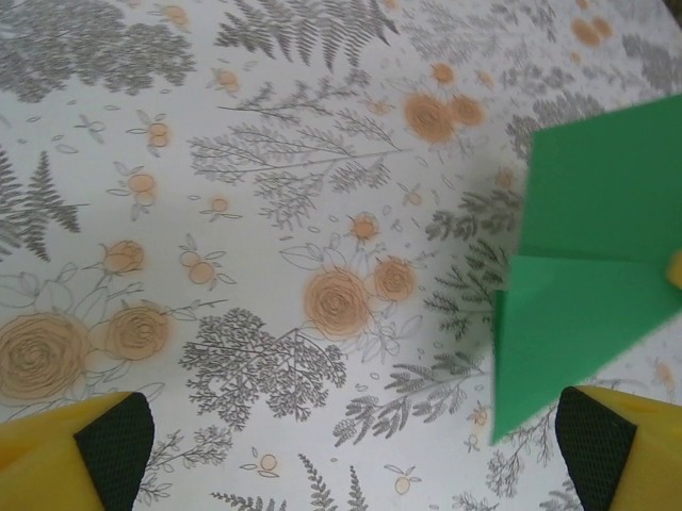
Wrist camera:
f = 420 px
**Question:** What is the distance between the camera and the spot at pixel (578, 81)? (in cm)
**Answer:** Estimated at 42.3 cm.

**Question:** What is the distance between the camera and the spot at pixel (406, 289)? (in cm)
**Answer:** Estimated at 26.4 cm.

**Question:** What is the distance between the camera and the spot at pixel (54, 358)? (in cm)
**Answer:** Estimated at 18.7 cm.

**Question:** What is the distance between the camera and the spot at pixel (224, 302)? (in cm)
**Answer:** Estimated at 22.2 cm.

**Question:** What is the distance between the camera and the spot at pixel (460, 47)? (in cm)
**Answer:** Estimated at 37.4 cm.

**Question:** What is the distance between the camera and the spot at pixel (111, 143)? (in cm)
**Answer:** Estimated at 23.1 cm.

